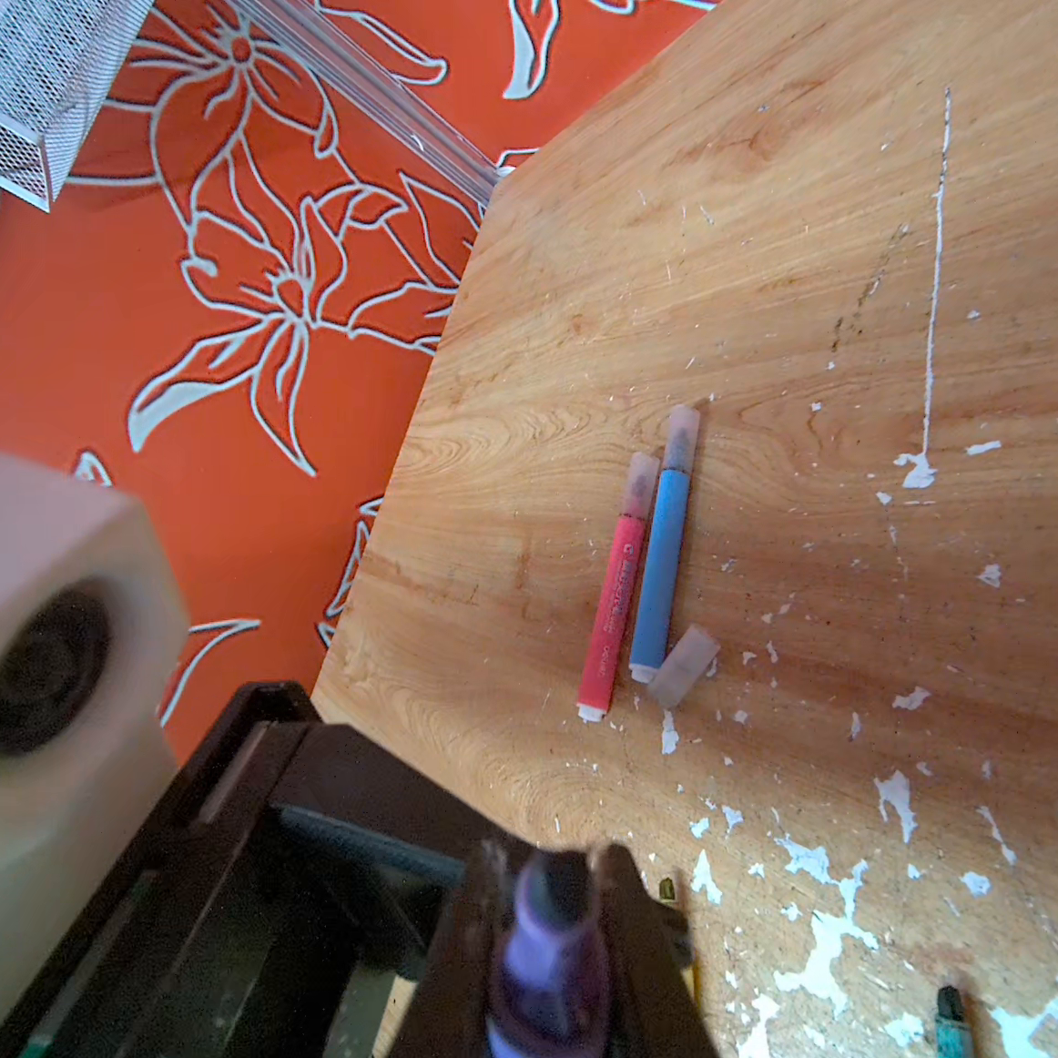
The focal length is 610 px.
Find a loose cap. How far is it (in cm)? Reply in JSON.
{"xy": [683, 668], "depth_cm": 27.1}
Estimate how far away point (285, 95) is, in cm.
65.6
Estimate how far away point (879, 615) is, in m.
0.218
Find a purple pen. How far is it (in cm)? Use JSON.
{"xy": [548, 956], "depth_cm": 6.8}
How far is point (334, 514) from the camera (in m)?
0.703
